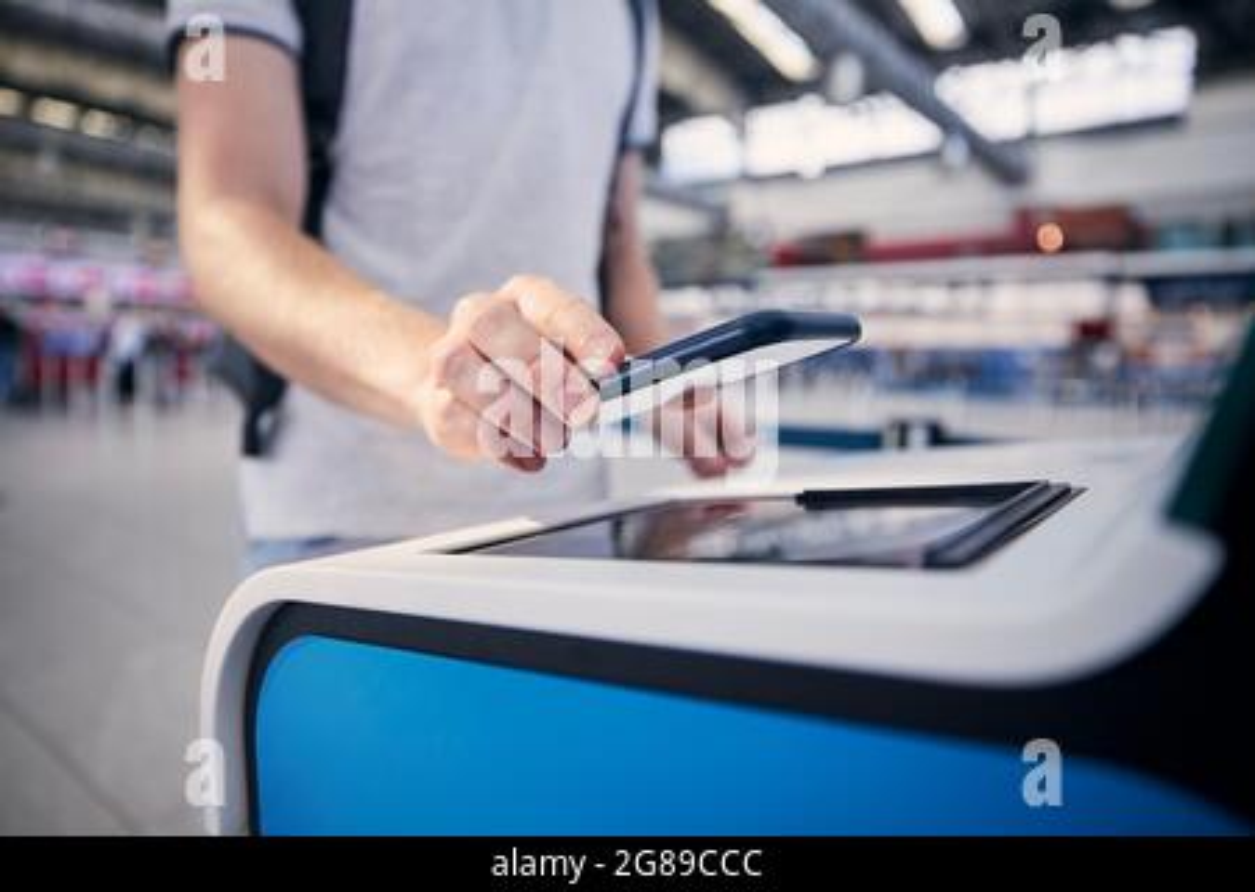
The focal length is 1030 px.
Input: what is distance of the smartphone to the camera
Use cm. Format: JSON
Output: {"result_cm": 45.8}
